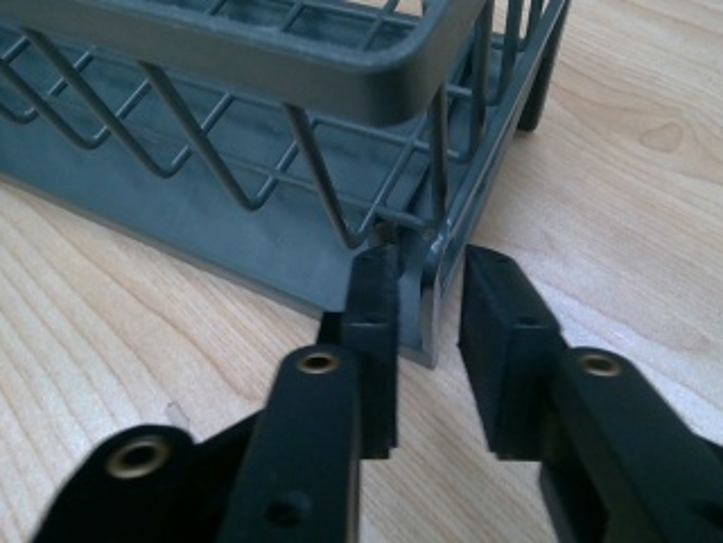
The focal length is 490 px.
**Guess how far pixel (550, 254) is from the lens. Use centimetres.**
Roughly 14.9cm.

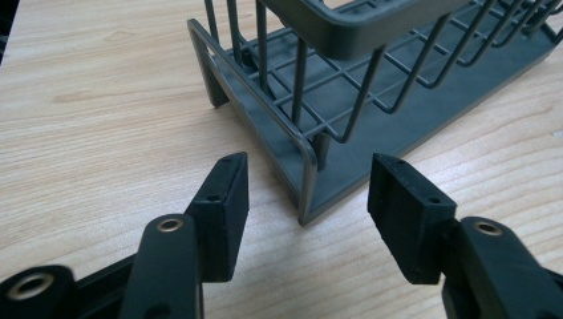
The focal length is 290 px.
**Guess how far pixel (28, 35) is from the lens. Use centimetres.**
Roughly 21.4cm.

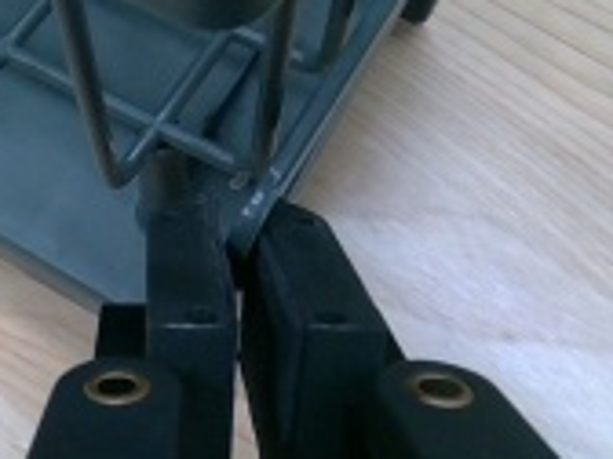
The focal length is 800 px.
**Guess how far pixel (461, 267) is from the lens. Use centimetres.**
Roughly 16.3cm.

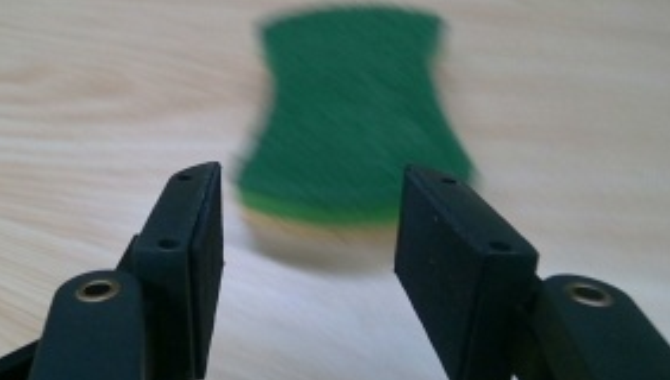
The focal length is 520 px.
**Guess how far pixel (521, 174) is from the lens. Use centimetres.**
Roughly 19.7cm.

